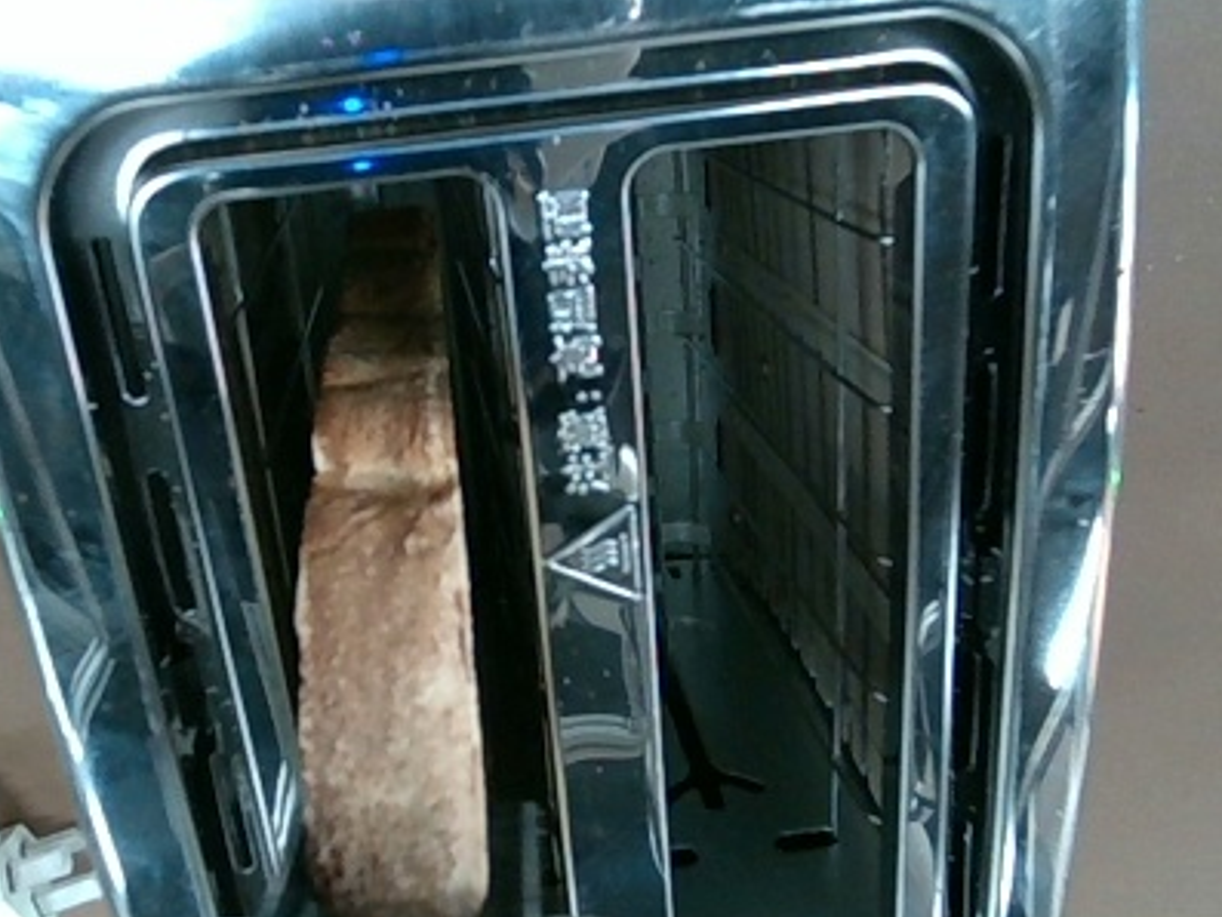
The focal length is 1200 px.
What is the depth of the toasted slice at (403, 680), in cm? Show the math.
Actual size ≈ 1.9 cm
Opposite edges: (300, 685), (475, 677)
Size in pixels = √((475 - 300)² + (685 - 677)²) = 175 px
Depth = focal length · actual size / size in pixels = 1200 · 1.9 / 175 = 13.0 cm
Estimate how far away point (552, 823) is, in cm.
17.8
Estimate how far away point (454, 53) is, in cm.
13.4
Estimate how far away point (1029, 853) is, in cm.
18.6
